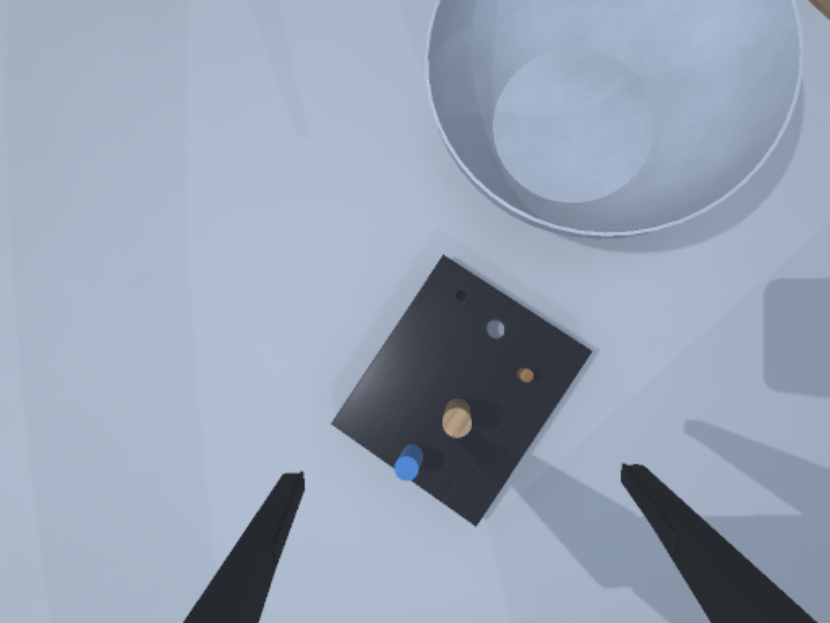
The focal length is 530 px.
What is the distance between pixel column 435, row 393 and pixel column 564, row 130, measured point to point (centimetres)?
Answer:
about 15.2 centimeters
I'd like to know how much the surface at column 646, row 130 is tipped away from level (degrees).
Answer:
about 2 degrees
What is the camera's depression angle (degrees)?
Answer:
about 84 degrees
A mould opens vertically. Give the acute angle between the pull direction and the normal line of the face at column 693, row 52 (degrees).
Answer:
about 60 degrees
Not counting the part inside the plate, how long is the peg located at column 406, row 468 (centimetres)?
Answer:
about 2.8 centimeters
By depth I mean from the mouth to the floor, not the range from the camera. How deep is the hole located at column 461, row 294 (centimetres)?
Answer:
about 0.5 centimeters
